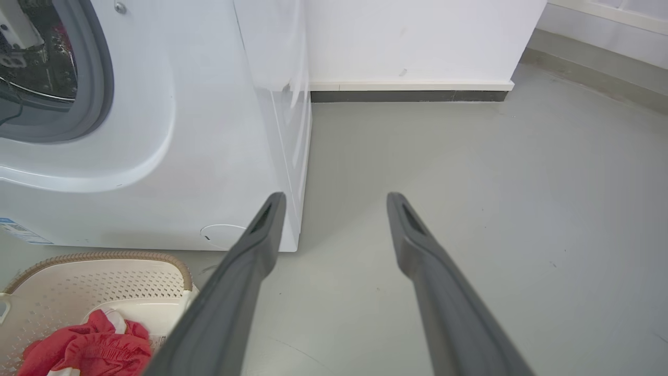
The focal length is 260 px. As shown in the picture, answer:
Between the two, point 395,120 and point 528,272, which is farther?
point 395,120

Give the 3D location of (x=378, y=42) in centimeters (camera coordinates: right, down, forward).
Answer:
(14.0, -42.4, 76.4)

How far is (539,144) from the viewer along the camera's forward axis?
2.489 ft

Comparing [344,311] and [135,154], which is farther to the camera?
[344,311]

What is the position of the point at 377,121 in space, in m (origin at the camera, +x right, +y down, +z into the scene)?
(0.152, -0.207, 0.843)

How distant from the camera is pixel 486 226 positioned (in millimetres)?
586

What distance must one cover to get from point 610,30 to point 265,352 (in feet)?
5.498

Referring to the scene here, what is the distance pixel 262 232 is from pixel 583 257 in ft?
2.413

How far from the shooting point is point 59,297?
41.8 cm

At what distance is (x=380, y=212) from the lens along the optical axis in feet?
2.032

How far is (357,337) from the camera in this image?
0.451 metres

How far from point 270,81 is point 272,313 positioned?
40.5cm

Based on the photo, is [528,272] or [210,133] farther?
[528,272]

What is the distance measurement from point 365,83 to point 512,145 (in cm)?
49.2

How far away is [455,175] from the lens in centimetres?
68.8

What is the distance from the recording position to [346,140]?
31.05 inches

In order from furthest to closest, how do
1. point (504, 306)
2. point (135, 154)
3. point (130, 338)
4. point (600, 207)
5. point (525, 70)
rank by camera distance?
point (525, 70) → point (600, 207) → point (504, 306) → point (130, 338) → point (135, 154)

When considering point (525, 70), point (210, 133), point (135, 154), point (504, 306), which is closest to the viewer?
point (210, 133)

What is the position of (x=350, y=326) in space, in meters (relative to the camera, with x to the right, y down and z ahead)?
(0.035, 0.257, 0.462)

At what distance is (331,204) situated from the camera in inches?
25.01

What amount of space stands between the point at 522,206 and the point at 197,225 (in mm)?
721

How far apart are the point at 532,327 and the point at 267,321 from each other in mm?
481

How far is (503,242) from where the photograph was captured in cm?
55.9
